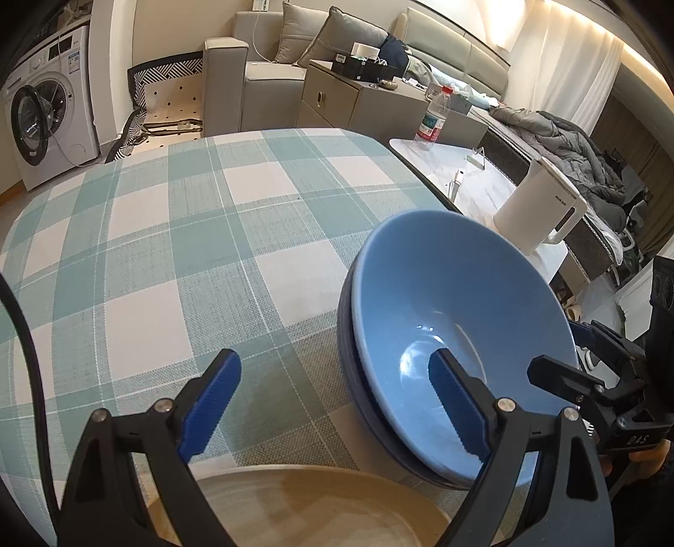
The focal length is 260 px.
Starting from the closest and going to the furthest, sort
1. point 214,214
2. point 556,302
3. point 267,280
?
point 556,302 → point 267,280 → point 214,214

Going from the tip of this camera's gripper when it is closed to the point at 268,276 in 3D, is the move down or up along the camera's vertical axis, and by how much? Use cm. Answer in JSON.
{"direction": "up", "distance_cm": 3.8}

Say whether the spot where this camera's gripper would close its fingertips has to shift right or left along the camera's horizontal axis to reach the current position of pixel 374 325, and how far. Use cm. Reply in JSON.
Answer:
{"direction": "right", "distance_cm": 2.4}

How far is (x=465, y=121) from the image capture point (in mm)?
804

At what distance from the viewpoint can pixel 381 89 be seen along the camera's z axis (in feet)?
1.961

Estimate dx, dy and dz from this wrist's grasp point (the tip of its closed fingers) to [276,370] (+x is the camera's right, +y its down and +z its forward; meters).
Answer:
(-0.042, 0.030, 0.044)

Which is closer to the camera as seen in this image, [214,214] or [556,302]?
[556,302]

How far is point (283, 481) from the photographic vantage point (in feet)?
0.334

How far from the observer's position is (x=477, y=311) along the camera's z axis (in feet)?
0.594

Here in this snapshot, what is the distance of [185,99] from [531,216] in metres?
2.054

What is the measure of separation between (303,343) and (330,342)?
0.021 meters

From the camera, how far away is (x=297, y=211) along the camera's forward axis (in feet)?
0.892

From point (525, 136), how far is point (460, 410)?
2.334 m

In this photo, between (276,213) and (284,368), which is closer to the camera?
(284,368)

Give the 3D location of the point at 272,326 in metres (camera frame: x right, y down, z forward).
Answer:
(-0.048, 0.036, 0.193)

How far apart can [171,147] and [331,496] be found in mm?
444

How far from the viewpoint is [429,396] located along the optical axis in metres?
0.161

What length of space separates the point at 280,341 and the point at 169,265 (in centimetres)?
12.2

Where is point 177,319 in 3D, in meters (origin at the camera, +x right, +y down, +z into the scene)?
(-0.123, 0.031, 0.174)

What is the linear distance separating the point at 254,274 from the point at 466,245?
6.76 inches

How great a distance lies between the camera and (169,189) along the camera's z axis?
0.809ft

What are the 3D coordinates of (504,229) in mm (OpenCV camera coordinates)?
(420, -123, 531)

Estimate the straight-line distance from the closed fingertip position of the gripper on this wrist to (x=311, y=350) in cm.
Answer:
6.5

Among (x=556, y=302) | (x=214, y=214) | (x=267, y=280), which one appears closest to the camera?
(x=556, y=302)

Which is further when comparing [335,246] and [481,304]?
[335,246]

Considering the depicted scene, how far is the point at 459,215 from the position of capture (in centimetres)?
16.1

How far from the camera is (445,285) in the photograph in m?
0.181
